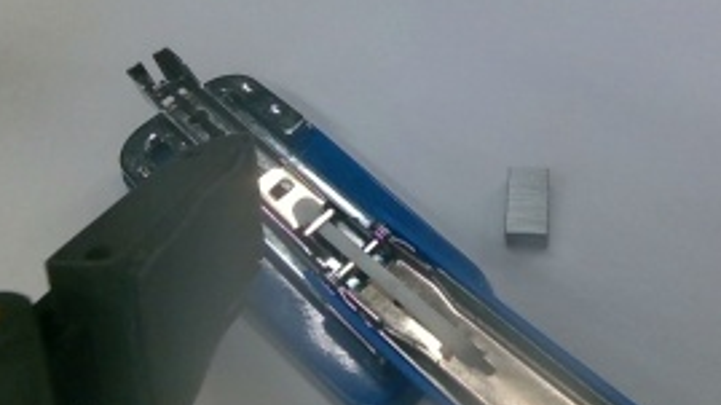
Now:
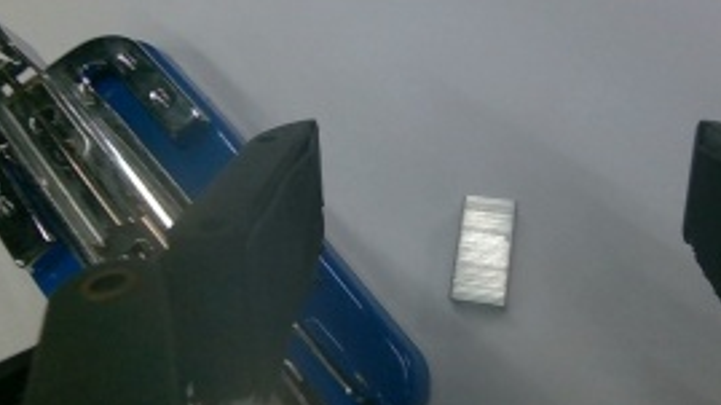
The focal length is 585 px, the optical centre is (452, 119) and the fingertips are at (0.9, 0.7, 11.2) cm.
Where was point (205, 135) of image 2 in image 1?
[311, 134]
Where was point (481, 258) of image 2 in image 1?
[525, 205]
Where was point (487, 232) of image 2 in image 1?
[529, 188]
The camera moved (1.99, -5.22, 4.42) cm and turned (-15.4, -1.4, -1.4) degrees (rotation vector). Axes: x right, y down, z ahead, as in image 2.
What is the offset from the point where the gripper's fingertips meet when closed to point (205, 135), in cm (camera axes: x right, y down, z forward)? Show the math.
Match in image 1: (311, 134)
Lens distortion: small
With the camera's turn undone = (311, 134) rotated by (15.4, 1.4, 1.4) degrees = (324, -29)
Parallax in y = -29 - 135 = -164 px
Pixels from centre = -29 - 119 = -148 px
Depth = (focal length * move down - pixels from centre * move ahead) / parallax = (585 * (-5.22) - (-148) * 4.42) / (-164) = (-3053.7 - (-654.16)) / (-164) = -2399.54 / (-164) = 14.6 cm
Right of the camera = (x - centre x) * depth / focal length = (205 - 452) * 14.6 / 585 = -6.2 cm
Down from the camera = (y - centre y) * depth / focal length = (135 - 119) * 14.6 / 585 = 0.4 cm
From the fingertips = (right, down, depth) - fingertips = (-6.2, 0.4, 14.6) - (0.9, 0.7, 11.2) = (-7.1, -0.3, 3.4) cm
If I closed now, would that point be between the fingertips? no
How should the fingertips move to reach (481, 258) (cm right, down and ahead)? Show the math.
Match in image 1: (525, 205)
Lens distortion: small
With the camera's turn undone = (525, 205) rotated by (15.4, 1.4, 1.4) degrees = (539, 49)
Parallax in y = 49 - 258 = -209 px
Pixels from centre = 49 - 119 = -70 px
Depth = (focal length * move down - pixels from centre * move ahead) / parallax = (585 * (-5.22) - (-70) * 4.42) / (-209) = (-3053.7 - (-309.4)) / (-209) = -2744.3 / (-209) = 13.1 cm
Right of the camera = (x - centre x) * depth / focal length = (481 - 452) * 13.1 / 585 = 0.6 cm
Down from the camera = (y - centre y) * depth / focal length = (258 - 119) * 13.1 / 585 = 3.1 cm
From the fingertips = (right, down, depth) - fingertips = (0.6, 3.1, 13.1) - (0.9, 0.7, 11.2) = (-0.3, 2.4, 1.9) cm
If I closed now, would that point be between the fingertips? no
